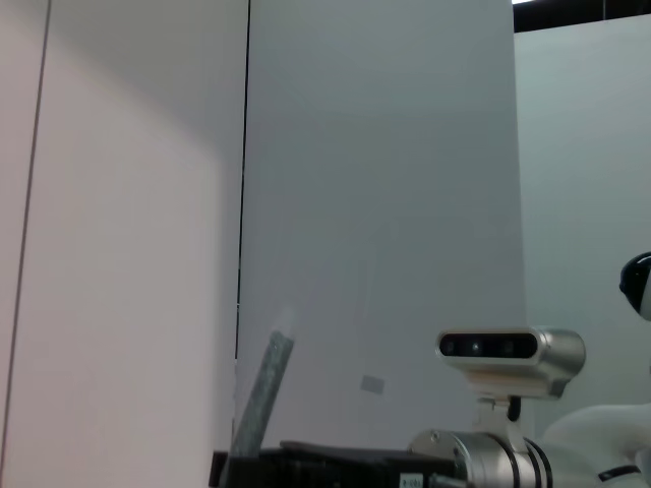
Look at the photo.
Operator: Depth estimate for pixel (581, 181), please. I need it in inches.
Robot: 89.5 inches
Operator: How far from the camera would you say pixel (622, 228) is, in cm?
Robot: 221.3 centimeters
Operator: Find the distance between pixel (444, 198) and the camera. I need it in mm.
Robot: 846 millimeters
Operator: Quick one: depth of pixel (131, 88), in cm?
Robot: 68.4 centimeters
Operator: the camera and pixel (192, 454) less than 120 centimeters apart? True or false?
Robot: true
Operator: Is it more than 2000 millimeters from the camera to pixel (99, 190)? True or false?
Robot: false
